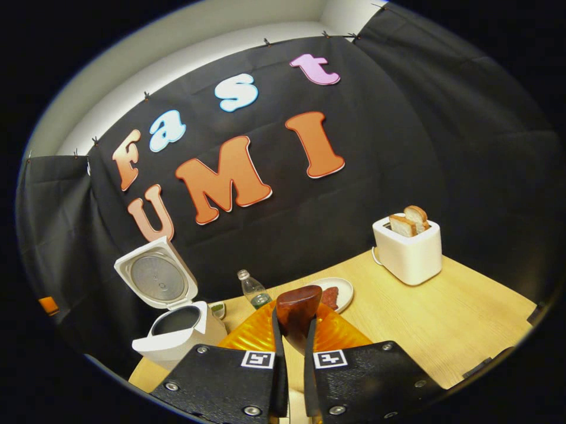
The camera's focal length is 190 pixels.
[request] How much distance separates the camera from the point at [391, 213] in inches? Tell me briefly.
[reply] Roughly 28.8 in.
[request] How distant is the point at [246, 206] from the point at [191, 182] in inches? Tell me briefly.
[reply] Best guess: 10.9 in.
[request] What's the distance to the point at [152, 249] from the camera position in inches? Answer in a sentence.
[reply] It's roughly 17.1 in from the lens.
[request] The point at [391, 213] from the point at [319, 175], distance in inches? Tell me briefly.
[reply] About 14.8 in apart.
[request] Say how far the point at [152, 249] is from the point at [391, 186]. I need it in inches. Tell me briefly.
[reply] Best guess: 36.1 in.
[request] which of the point at [319, 175] and the point at [389, 339] does the camera see from farther away
Tell me briefly.
[reply] The point at [319, 175], I'd say.
